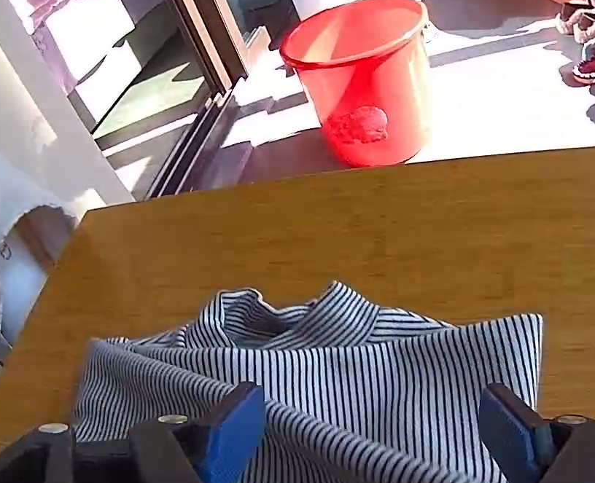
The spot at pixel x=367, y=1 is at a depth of 1.20 metres.
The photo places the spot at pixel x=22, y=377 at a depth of 0.44 metres.
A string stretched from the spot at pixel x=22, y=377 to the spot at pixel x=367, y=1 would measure 1.11 metres.
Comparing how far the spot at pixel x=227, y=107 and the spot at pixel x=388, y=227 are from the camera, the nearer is the spot at pixel x=388, y=227.
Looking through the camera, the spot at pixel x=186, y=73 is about 2.11 metres away.
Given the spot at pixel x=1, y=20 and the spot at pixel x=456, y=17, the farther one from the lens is the spot at pixel x=456, y=17.
